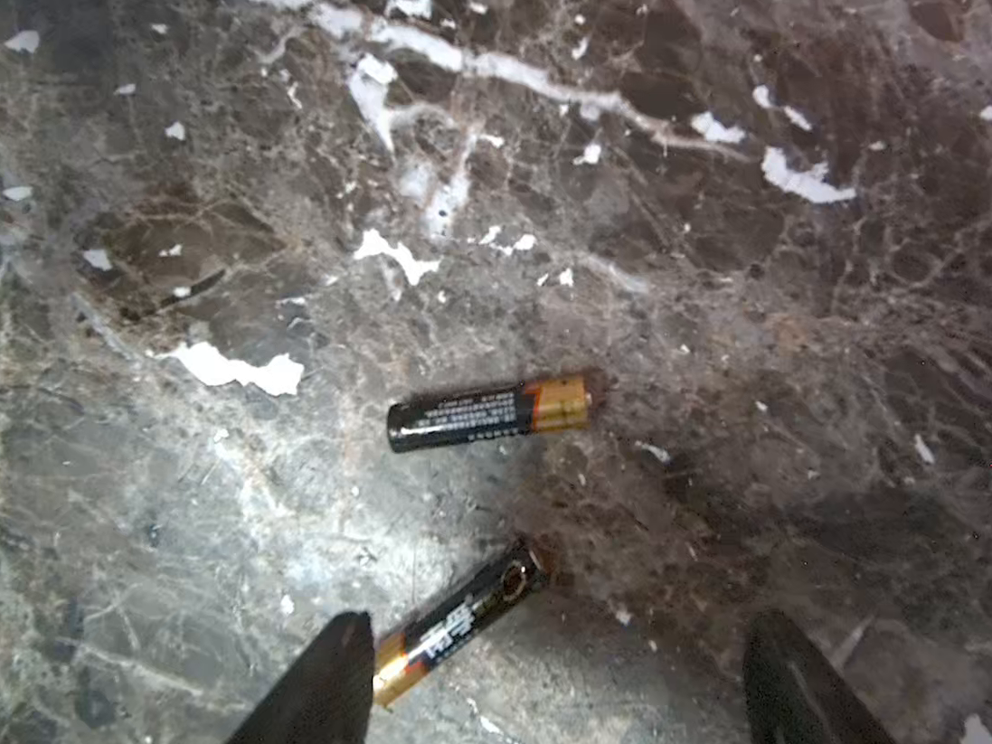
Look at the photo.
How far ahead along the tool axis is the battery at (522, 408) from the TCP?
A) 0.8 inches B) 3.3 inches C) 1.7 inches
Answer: C
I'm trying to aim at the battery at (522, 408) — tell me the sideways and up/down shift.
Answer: Left 0.2 inches / up 0.4 inches
